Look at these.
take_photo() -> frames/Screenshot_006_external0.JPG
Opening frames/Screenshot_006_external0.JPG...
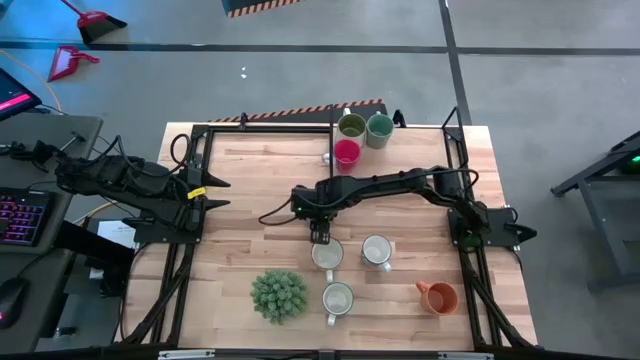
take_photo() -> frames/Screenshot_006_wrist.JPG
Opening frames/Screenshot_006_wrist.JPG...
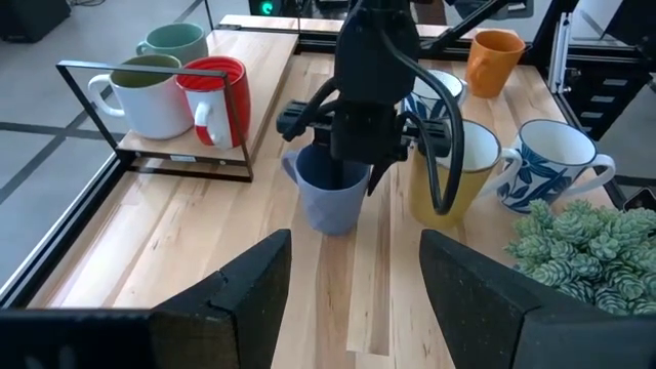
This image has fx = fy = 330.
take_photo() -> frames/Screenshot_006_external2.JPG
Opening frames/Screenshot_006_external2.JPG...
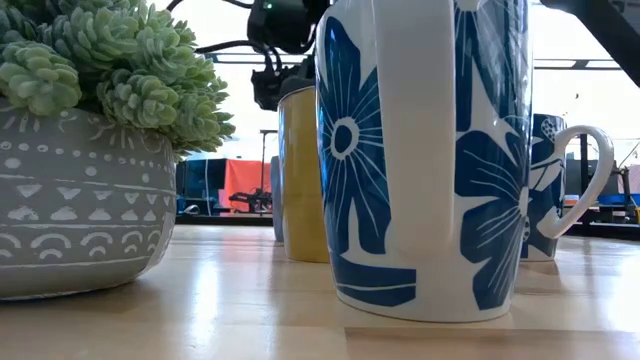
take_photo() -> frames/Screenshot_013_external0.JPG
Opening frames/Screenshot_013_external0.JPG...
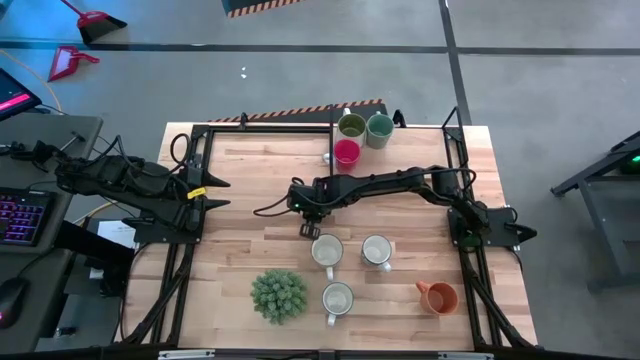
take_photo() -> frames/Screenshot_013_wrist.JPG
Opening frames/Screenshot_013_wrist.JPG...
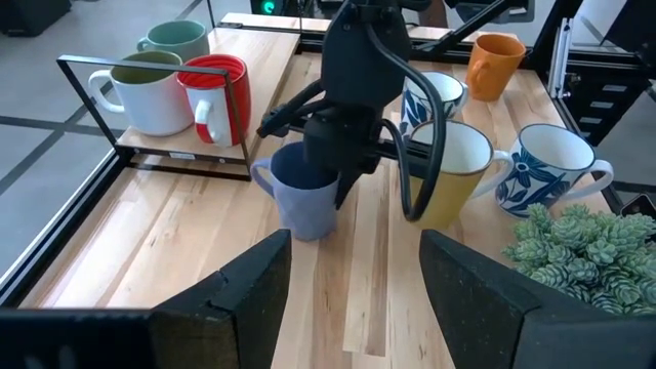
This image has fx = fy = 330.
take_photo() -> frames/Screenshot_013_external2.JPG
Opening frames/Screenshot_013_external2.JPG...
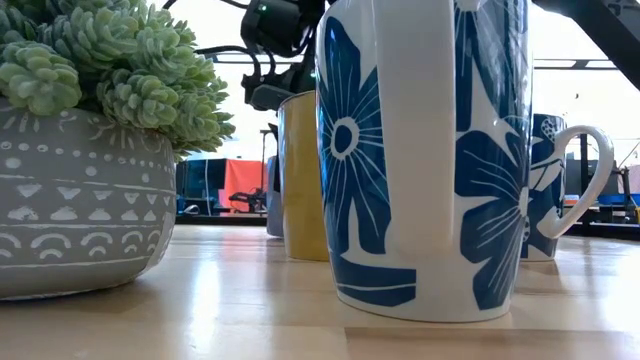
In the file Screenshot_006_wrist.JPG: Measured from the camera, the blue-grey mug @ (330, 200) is 0.37 meters away.
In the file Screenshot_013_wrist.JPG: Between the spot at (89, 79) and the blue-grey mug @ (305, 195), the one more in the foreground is the blue-grey mug @ (305, 195).
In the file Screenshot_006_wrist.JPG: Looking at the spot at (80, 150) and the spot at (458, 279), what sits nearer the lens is the spot at (458, 279).
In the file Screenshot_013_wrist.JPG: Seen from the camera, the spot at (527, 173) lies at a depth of 0.40 meters.
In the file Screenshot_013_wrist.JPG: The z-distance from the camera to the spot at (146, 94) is 0.43 meters.
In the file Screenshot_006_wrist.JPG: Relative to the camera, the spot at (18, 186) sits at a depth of 1.60 meters.
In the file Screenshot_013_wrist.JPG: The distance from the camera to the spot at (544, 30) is 0.67 meters.
